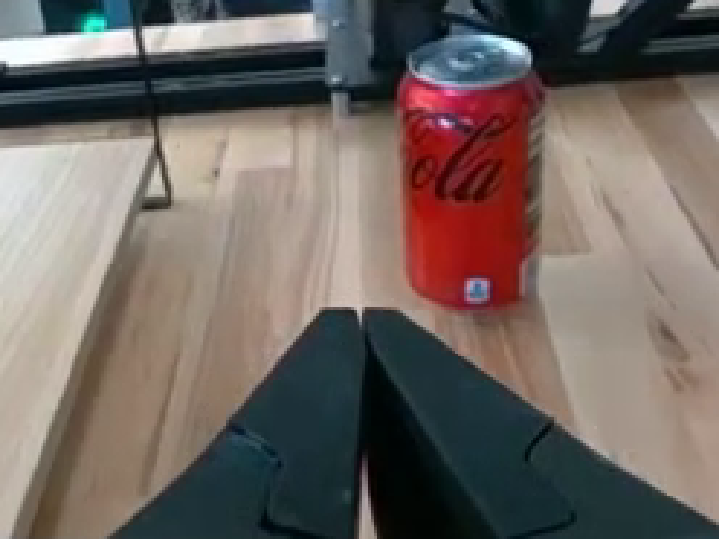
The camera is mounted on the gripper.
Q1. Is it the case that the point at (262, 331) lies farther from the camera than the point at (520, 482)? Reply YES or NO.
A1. YES.

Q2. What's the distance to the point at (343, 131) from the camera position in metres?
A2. Estimated at 0.635 m.

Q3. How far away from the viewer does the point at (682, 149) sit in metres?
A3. About 0.582 m from the camera.

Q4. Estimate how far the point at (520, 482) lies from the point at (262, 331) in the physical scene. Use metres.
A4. About 0.404 m, straight-line.

